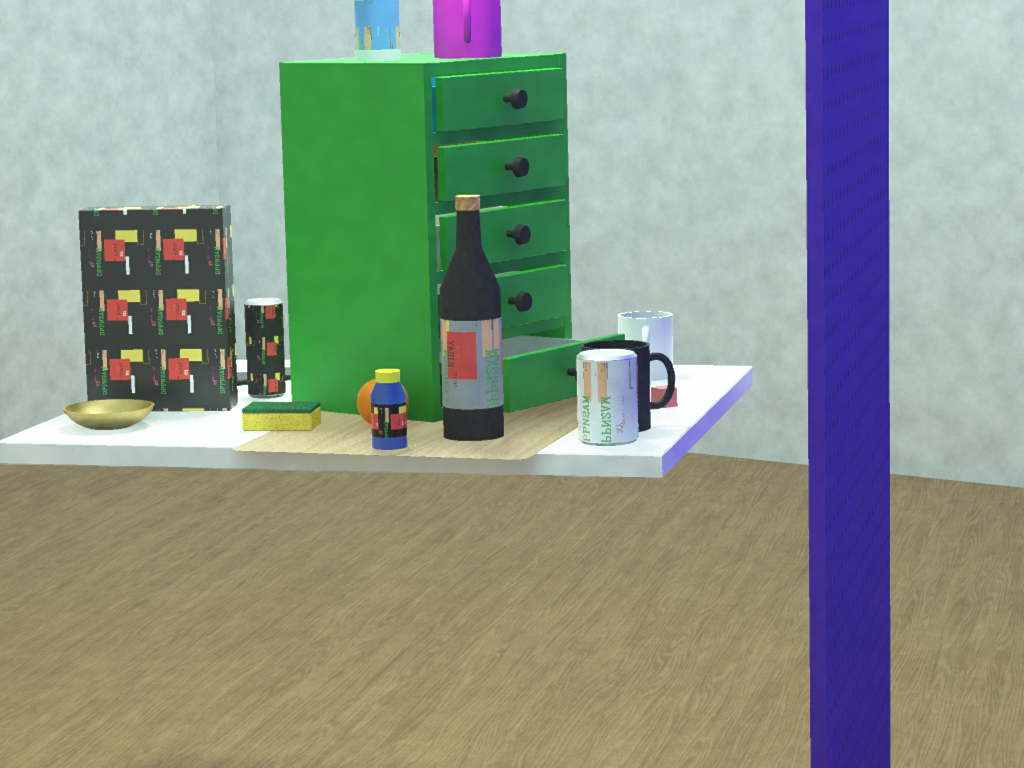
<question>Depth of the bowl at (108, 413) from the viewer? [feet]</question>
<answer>Approximately 11.4 ft.</answer>
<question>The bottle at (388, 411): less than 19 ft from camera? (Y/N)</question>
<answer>Y</answer>
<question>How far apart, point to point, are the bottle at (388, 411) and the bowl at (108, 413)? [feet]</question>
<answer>It comes to 1.3 ft.</answer>
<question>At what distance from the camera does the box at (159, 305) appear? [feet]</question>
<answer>Roughly 11.9 ft from the viewpoint.</answer>
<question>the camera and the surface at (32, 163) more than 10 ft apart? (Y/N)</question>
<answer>Y</answer>
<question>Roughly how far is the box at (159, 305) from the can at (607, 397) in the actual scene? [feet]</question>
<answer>It's about 2.2 ft.</answer>
